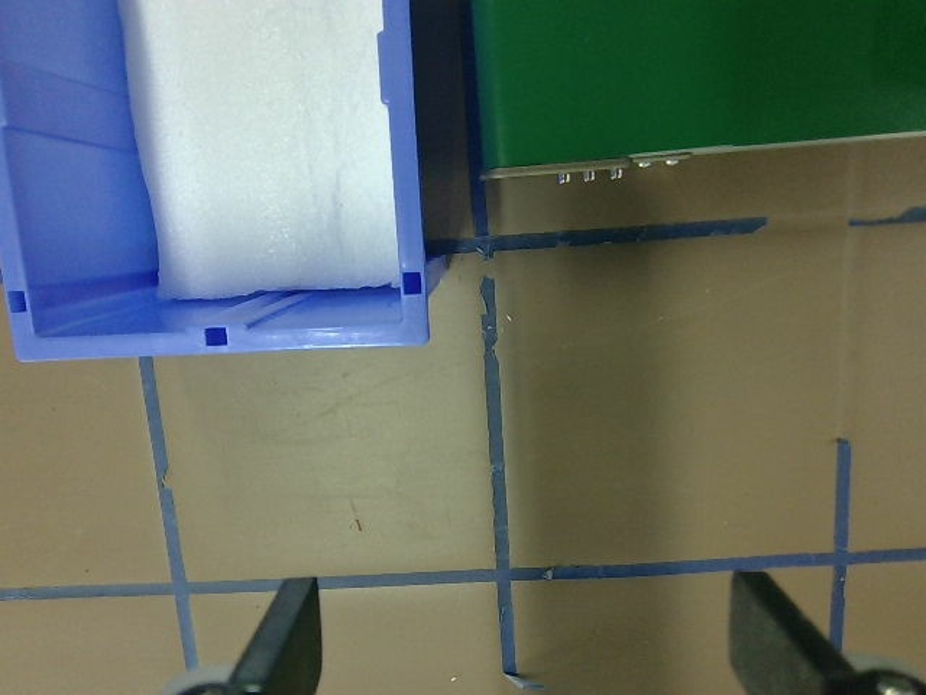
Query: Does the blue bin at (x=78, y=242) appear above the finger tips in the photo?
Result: Yes.
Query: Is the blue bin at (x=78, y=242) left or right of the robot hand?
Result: Left, as far as I can tell.
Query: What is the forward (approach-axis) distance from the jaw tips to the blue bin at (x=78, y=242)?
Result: Approx. 20.6 centimeters.
